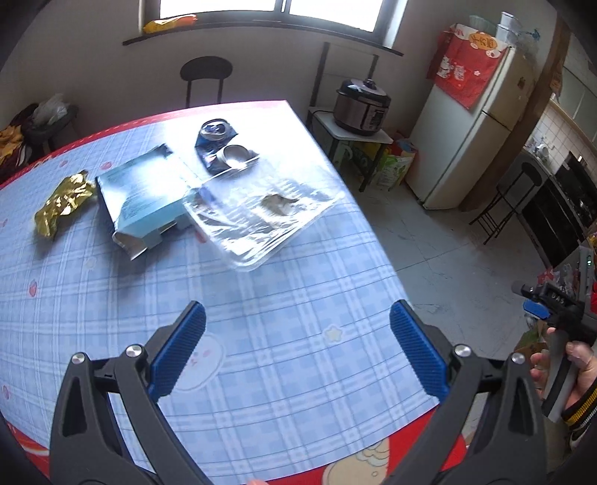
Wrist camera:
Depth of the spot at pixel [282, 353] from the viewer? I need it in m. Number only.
0.188

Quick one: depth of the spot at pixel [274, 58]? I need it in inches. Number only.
36.3

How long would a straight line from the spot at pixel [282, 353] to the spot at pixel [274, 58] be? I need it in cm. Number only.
128.9

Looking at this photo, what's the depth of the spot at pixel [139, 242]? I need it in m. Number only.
0.201

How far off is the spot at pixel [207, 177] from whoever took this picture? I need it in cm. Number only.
30.1

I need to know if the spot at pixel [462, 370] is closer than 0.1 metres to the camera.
yep

